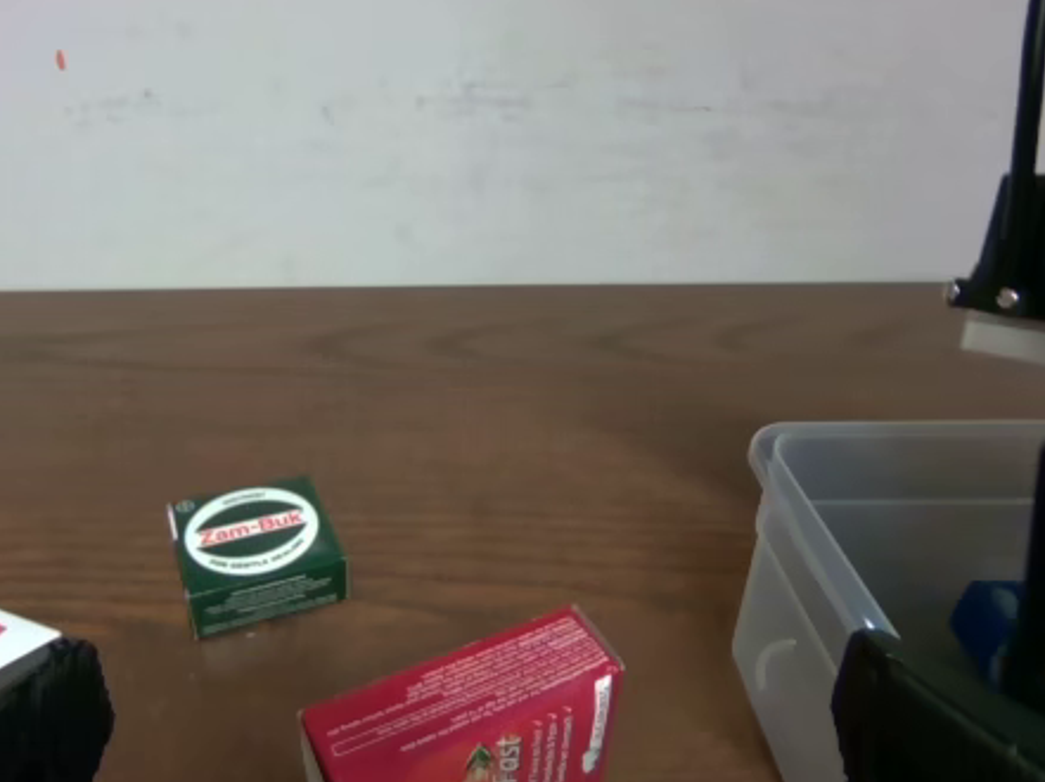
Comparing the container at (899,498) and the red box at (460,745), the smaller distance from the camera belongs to the red box.
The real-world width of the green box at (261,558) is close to 6 cm.
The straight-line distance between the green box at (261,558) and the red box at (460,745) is 14 cm.
